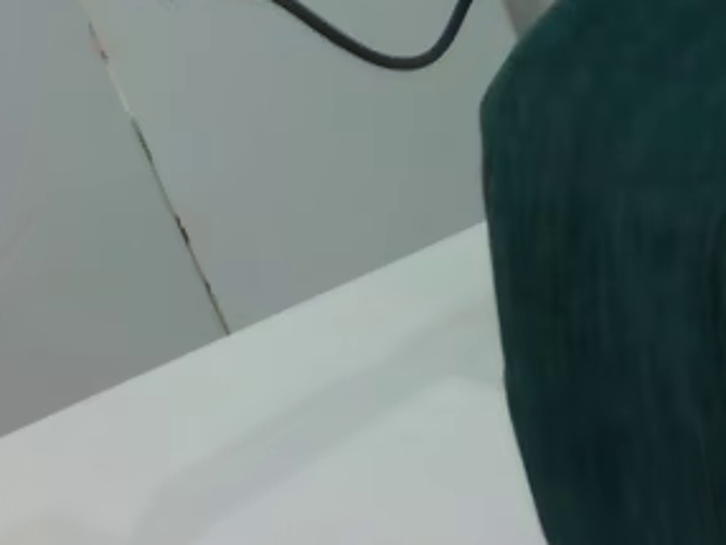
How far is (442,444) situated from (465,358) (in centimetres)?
7.0

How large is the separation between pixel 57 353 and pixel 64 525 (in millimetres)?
902

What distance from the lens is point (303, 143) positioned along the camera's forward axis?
1.42 meters

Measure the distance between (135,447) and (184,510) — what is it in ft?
0.26

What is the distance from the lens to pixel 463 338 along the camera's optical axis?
61.2cm

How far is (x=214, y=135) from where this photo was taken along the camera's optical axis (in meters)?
1.42

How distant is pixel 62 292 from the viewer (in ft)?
4.76

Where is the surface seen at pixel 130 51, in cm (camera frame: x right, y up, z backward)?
(-21.1, 20.1, -139.2)

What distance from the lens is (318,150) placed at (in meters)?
1.42

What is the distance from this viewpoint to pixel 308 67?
139.4 cm

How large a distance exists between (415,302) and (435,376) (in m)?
0.09

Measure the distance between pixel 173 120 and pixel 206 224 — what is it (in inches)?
4.08

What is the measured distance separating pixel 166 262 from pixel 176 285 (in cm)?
2.4

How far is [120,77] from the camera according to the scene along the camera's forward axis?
1.40 m

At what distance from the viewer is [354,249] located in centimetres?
144.8

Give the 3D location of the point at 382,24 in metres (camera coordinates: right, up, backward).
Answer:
(0.017, 0.224, -1.372)

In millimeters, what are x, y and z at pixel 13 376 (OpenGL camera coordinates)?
(-328, -97, -1463)

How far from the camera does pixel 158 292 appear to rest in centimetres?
145.8
